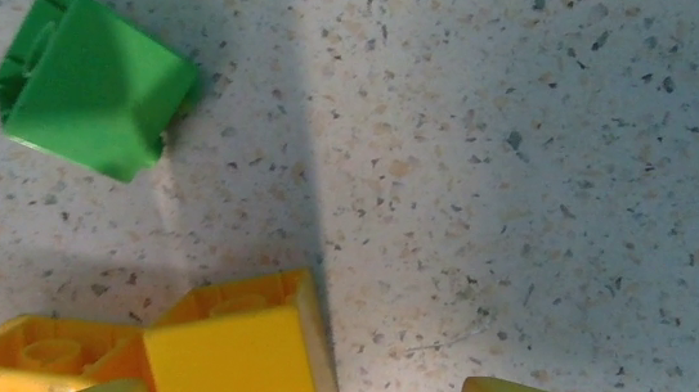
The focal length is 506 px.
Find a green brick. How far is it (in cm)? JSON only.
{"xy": [95, 77], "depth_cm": 10.0}
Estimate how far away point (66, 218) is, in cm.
13.2
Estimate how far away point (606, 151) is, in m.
0.115
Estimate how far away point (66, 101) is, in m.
0.099
